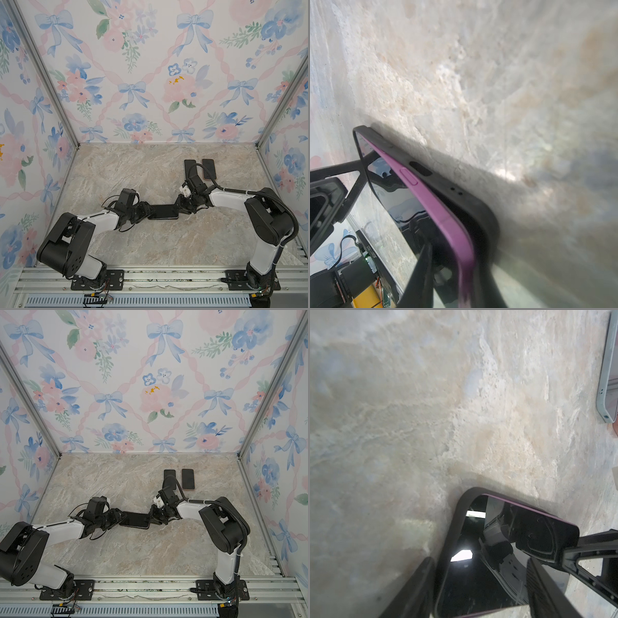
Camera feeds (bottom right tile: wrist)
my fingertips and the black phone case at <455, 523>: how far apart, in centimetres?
2.6 cm.
